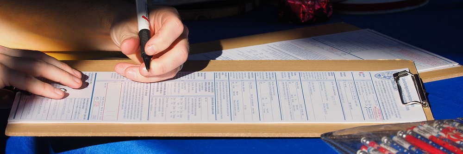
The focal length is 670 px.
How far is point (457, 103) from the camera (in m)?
0.659
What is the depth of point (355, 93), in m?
0.632
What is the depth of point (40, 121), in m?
0.582
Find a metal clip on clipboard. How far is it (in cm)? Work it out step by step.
Location: (417, 88)
Opposite edges: (397, 72), (428, 106)
Span in the image = √((428 - 397)² + (106 - 72)²) = 46 px
Actual span ≈ 4.3 cm
Depth = focal length × actual span / span in the image = 670 × 4.3 / 46 = 62.6 cm
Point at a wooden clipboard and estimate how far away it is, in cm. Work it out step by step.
Location: (212, 127)
Opposite edges: (8, 131), (416, 72)
Span in the image = √((416 - 8)² + (131 - 72)²) = 412 px
Actual span ≈ 35.7 cm
Depth = focal length × actual span / span in the image = 670 × 35.7 / 412 = 58.1 cm
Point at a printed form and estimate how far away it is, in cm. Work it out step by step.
Location: (228, 98)
Opposite edges: (11, 107), (416, 95)
Span in the image = √((416 - 11)² + (107 - 95)²) = 405 px
Actual span ≈ 37.4 cm
Depth = focal length × actual span / span in the image = 670 × 37.4 / 405 = 61.9 cm
